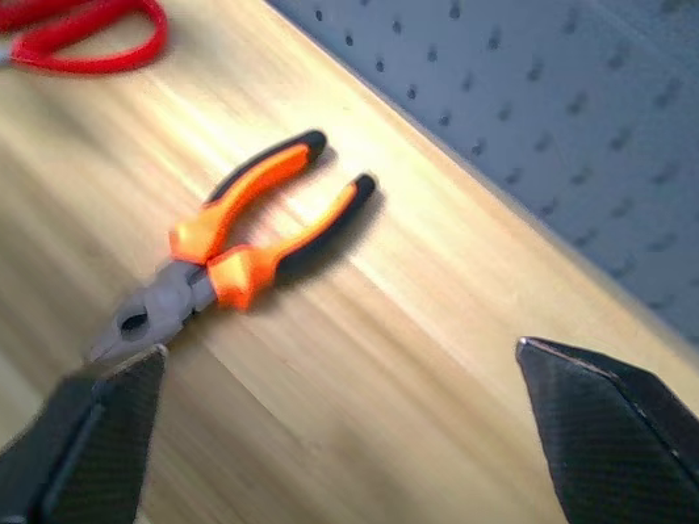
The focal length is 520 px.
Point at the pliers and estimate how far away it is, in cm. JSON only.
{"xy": [200, 276], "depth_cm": 20.6}
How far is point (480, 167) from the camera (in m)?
0.279
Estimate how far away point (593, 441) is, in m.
0.077
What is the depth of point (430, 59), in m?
0.264
